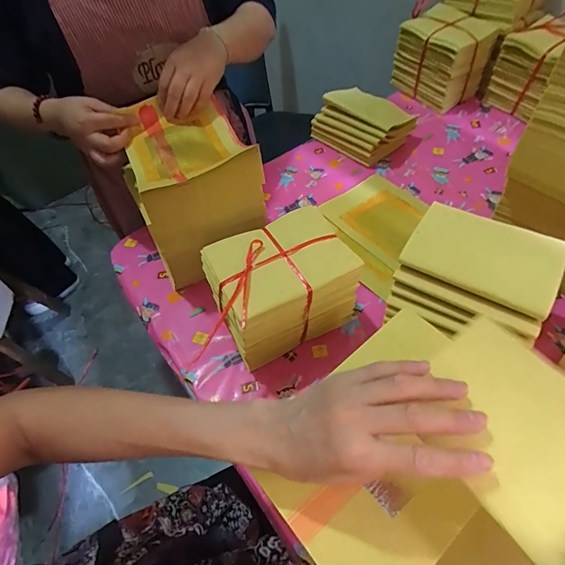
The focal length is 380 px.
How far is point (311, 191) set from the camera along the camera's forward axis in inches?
28.40

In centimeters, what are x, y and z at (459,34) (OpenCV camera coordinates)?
(35.3, -49.5, 76.4)

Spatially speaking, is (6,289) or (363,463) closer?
(363,463)

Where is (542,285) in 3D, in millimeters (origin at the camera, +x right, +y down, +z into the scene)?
(279, 3, 411)

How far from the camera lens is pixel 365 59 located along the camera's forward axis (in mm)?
1712

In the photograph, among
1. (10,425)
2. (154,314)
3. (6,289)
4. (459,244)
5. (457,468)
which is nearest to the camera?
(457,468)

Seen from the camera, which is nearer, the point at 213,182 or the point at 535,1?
the point at 213,182

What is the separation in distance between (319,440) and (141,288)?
47.4cm

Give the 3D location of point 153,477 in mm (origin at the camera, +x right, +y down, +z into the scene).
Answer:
(-386, 584, 1148)

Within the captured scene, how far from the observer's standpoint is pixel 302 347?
0.529 metres

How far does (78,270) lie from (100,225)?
27.8cm

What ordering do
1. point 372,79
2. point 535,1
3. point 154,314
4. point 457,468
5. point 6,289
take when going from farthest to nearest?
point 372,79 → point 6,289 → point 535,1 → point 154,314 → point 457,468

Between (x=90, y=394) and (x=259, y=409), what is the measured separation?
0.505 feet

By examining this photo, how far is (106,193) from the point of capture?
2.959 feet

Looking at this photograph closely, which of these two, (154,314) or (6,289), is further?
(6,289)

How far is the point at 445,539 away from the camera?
0.989 ft

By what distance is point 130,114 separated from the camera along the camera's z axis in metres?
0.553

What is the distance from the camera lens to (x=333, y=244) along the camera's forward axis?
465 millimetres

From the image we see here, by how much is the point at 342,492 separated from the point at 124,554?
0.304m

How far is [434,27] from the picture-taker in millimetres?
776

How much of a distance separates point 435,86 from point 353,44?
105.6cm

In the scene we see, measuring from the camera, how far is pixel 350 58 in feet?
5.517

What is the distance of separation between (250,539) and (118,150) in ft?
1.963
